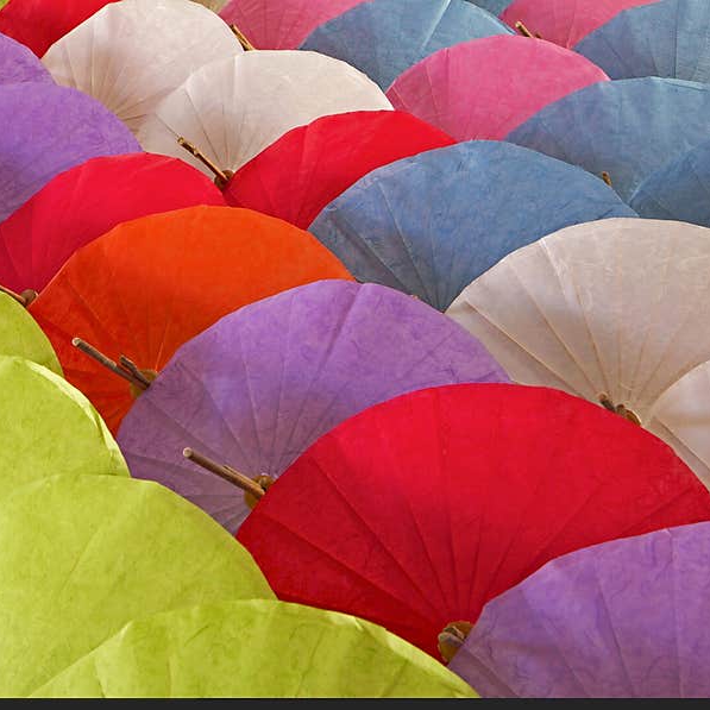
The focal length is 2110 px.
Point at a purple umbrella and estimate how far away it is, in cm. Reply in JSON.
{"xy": [287, 383], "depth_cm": 432.5}
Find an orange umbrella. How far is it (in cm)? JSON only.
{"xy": [168, 291], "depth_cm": 466.1}
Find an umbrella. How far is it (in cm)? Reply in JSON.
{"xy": [459, 502], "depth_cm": 393.7}
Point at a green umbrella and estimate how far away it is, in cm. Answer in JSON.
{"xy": [31, 586], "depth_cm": 351.0}
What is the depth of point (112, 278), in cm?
467.1
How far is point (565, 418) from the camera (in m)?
3.98
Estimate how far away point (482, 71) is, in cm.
607.8
